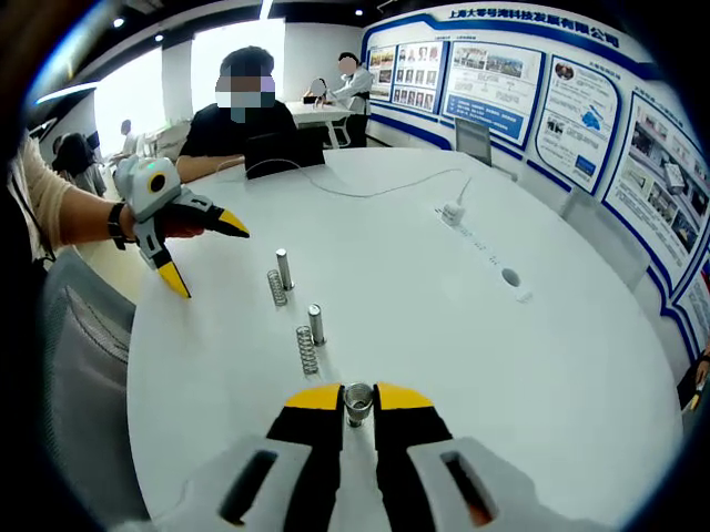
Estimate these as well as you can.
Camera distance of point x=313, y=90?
109.6 inches.

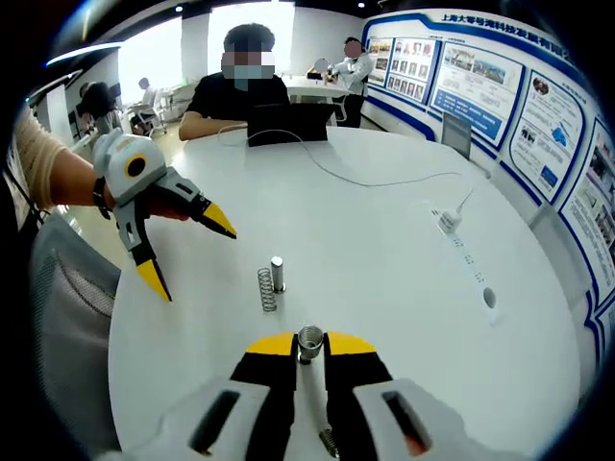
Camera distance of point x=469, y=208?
16.2 inches.

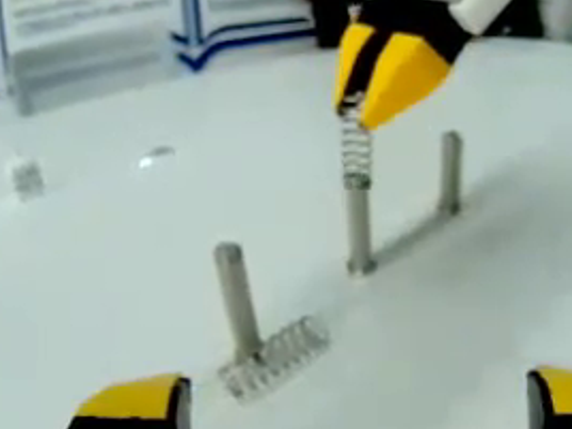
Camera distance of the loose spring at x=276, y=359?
7.8 inches.

